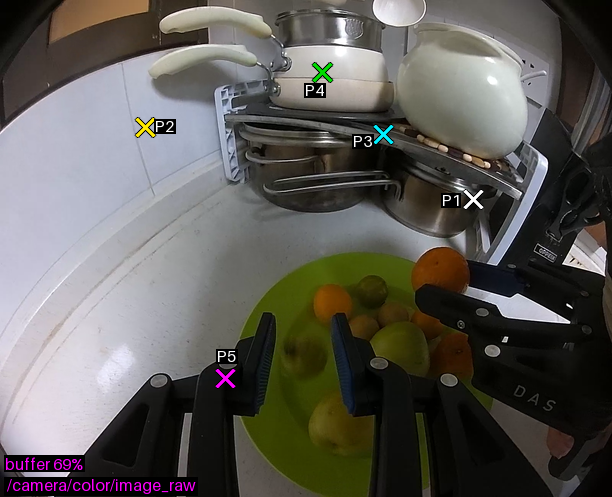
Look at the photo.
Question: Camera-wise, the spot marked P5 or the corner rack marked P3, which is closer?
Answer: The spot marked P5

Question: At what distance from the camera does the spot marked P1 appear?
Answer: 23.5 cm

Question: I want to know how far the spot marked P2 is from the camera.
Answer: 21.1 cm

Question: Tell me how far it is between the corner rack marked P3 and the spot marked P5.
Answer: 23.1 cm

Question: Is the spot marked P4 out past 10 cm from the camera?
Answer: Yes

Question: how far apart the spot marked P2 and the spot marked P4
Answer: 22.3 cm

